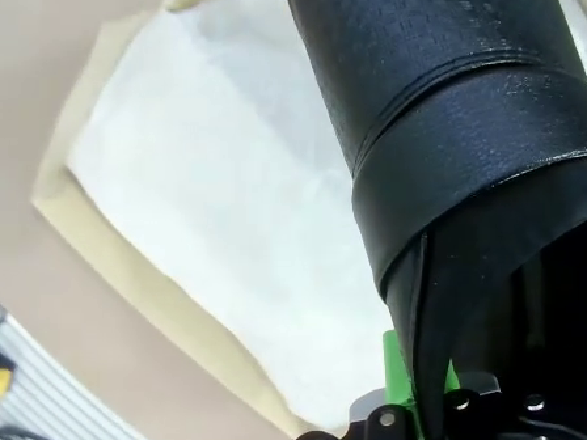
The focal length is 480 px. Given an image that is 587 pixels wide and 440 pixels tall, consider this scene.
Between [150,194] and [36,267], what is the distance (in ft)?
0.58

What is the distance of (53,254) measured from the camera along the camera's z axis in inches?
16.72

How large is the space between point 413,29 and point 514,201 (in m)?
0.04

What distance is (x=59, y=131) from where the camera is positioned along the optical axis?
33.3 centimetres

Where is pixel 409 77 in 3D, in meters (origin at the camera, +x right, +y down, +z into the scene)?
(0.024, -0.030, 0.093)

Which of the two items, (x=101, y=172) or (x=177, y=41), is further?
(x=101, y=172)

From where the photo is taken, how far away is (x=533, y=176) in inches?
3.07

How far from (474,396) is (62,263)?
16.60 inches

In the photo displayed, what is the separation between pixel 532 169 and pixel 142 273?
1.193 ft

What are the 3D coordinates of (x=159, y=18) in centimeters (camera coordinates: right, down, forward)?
(-7.5, -10.9, 23.7)

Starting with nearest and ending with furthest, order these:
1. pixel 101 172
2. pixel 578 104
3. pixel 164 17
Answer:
pixel 578 104, pixel 164 17, pixel 101 172

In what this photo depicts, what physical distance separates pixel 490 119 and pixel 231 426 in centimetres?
49.3

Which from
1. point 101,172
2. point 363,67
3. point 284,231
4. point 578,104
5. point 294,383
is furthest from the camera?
point 294,383

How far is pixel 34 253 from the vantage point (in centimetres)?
42.7

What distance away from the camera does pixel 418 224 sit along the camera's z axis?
0.286 feet

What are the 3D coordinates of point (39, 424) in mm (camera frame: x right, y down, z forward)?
(-455, 355, 705)

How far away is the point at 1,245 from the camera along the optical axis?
426mm

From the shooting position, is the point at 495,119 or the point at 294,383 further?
the point at 294,383

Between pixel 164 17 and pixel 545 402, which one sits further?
pixel 164 17

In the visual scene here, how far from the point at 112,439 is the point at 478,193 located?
80.2cm

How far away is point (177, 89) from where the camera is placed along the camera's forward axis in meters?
0.27

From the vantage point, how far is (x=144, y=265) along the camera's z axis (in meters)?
0.40

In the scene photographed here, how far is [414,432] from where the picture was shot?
0.336 ft
